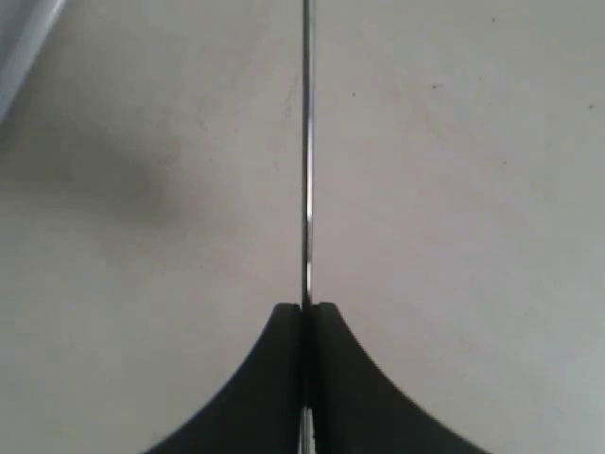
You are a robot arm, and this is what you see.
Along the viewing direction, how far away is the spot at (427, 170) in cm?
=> 15.5 centimeters.
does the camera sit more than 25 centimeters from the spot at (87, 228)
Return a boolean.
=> False
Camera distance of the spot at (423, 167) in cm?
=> 15.5 centimeters.
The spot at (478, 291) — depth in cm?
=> 15.7 centimeters.
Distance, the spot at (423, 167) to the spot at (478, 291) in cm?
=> 4.6 centimeters.
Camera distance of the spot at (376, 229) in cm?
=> 15.8 centimeters.
